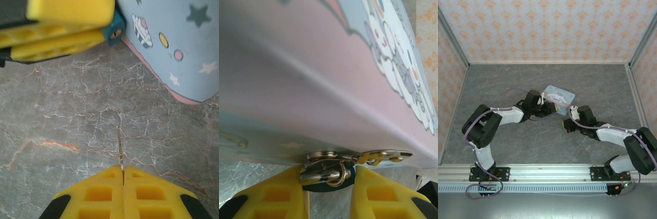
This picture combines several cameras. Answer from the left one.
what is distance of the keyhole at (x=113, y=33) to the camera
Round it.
About 10 centimeters.

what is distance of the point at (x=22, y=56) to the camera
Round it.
About 11 centimeters.

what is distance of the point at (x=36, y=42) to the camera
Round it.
About 10 centimeters.

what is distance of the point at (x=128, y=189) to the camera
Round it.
About 7 centimeters.

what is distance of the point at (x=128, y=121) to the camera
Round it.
About 15 centimeters.

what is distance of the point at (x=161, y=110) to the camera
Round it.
About 14 centimeters.

